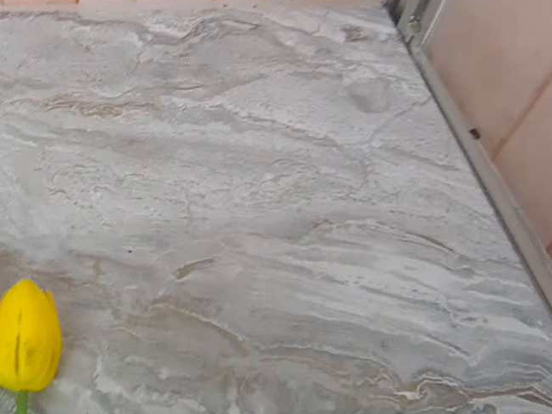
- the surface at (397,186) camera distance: 38 cm.
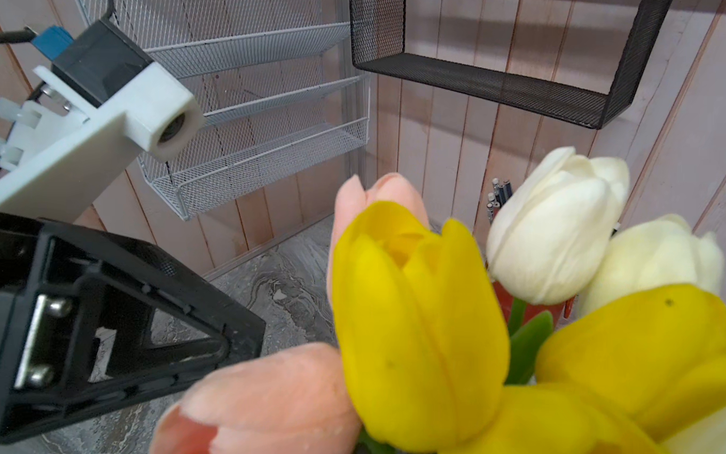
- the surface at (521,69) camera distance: 51 cm.
